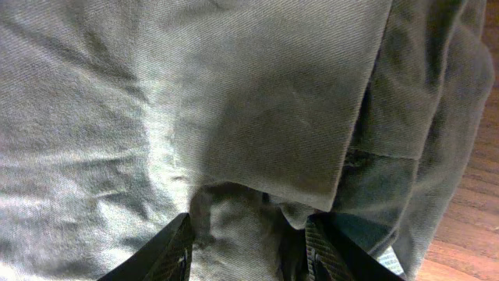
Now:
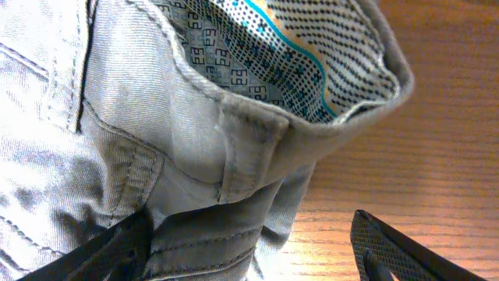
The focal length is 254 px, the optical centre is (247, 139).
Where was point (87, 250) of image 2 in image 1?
on the gripper
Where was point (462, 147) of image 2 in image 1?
out of view
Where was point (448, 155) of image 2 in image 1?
out of view
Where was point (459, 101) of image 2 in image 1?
out of view
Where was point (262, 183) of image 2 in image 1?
moved
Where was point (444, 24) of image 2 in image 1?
out of view
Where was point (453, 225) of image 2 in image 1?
out of view
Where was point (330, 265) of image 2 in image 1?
out of view
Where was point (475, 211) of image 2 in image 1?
out of view
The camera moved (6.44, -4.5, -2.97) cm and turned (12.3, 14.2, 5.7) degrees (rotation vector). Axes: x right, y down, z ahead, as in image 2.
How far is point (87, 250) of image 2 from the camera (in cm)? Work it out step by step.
Same point in image 1: it moves with the camera, so can't triangulate
Depth by eye ≈ 6.3 cm
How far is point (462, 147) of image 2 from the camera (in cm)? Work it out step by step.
Same point in image 1: out of view, so can't triangulate
Depth by eye ≈ 12.0 cm
